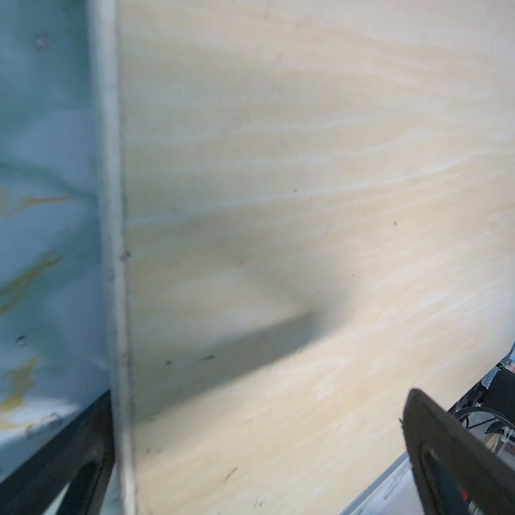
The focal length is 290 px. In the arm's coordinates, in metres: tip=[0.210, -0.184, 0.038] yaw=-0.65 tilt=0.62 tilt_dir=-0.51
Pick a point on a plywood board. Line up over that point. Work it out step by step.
Plywood board: pixel (350, 154)
Going straight down, the gripper lands at: (232, 373)
Error right in the picture ≈ 0.034 m
Error up in the picture ≈ 0.072 m
Picture right, in the arm's axes = (cos(yaw), sin(yaw)) = (cos(-0.65), sin(-0.65)) = (0.796, -0.605)
Picture up, in the arm's axes = (-sin(yaw), cos(yaw)) = (0.605, 0.796)
Move = error right * picture right + error up * picture up = 0.034 * (0.796, -0.605) + 0.072 * (0.605, 0.796) = (0.071, 0.037) m
New position = tip + move = (0.210, -0.184) + (0.071, 0.037) = (0.281, -0.147) m
Distance to move = sqrt(0.071^2 + 0.037^2) = 0.080 m
Already lined up (within 0.02 m)? 0.080 >= 0.02, so no
